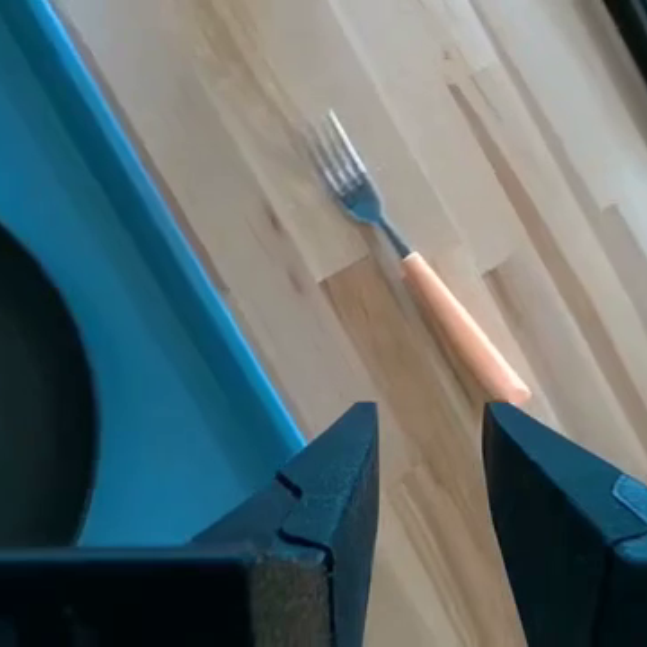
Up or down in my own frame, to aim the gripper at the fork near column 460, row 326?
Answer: Down.
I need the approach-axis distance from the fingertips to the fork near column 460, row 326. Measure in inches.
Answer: 9.0 in.
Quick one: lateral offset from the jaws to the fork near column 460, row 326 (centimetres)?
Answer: 3.6 cm right.
